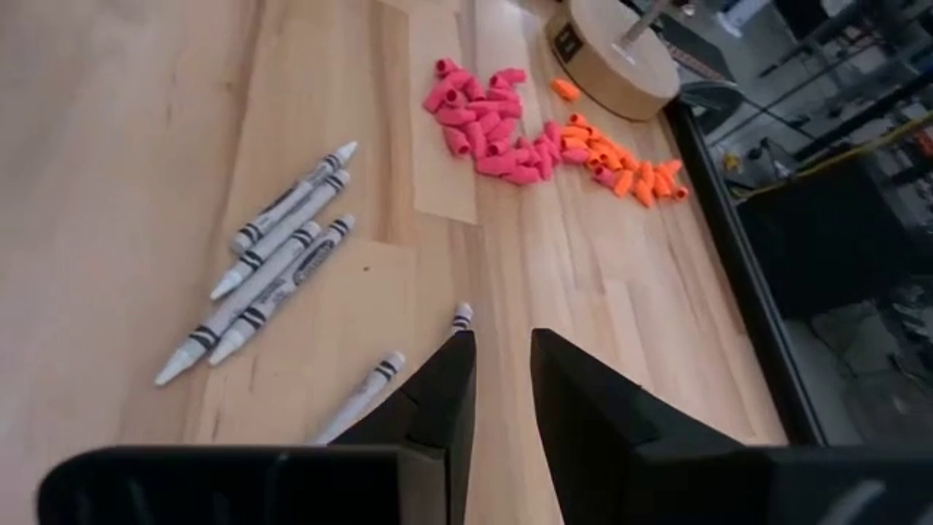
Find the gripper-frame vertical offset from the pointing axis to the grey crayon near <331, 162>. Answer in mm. It's 20 millimetres up.
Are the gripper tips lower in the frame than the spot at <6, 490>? No.
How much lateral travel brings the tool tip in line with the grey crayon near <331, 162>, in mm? Best guess: 79 millimetres to the left.
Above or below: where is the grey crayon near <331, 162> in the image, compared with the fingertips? The grey crayon near <331, 162> appears above the fingertips in the image.
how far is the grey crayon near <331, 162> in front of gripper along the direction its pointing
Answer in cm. It's 15.0 centimetres.
